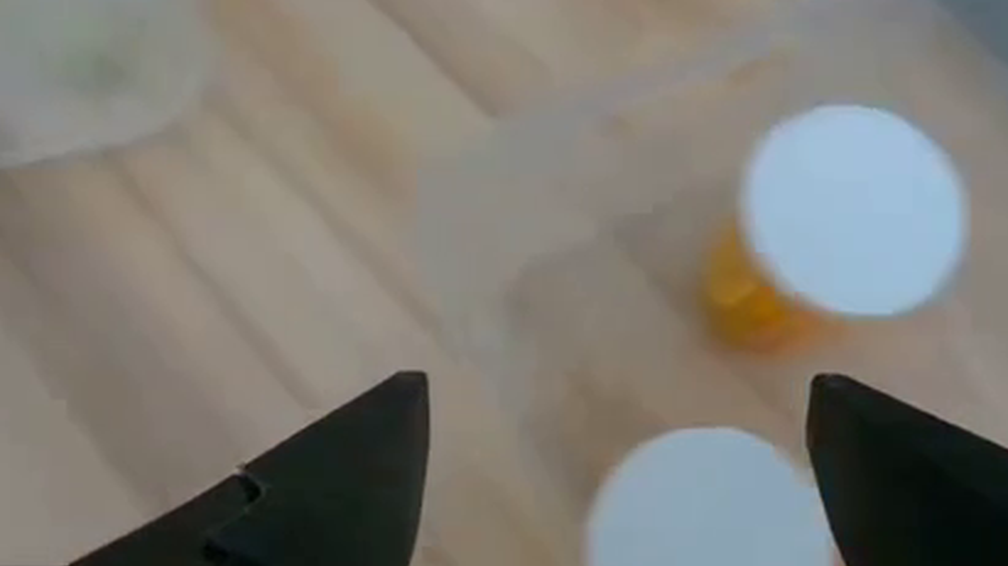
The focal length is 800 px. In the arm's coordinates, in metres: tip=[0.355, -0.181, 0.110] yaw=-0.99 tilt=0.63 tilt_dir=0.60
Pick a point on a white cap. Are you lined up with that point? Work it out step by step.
White cap: at (849, 197)
Spot straight below the gripper: (598, 445)
Offset right in the image ≈ 0.049 m
Offset up in the image ≈ 0.046 m
Image right, in the arm's axes = (cos(yaw), sin(yaw)) = (cos(-0.99), sin(-0.99)) = (0.549, -0.836)
Image up, in the arm's axes = (-sin(yaw), cos(yaw)) = (0.836, 0.549)
Move = offset right * image right + offset up * image up = 0.049 * (0.549, -0.836) + 0.046 * (0.836, 0.549) = (0.065, -0.016) m
New position = tip + move = (0.355, -0.181) + (0.065, -0.016) = (0.420, -0.197) m
Distance to move = sqrt(0.065^2 + (-0.016)^2) = 0.067 m
Lined up (within 0.02 m)? 0.067 >= 0.02, so no
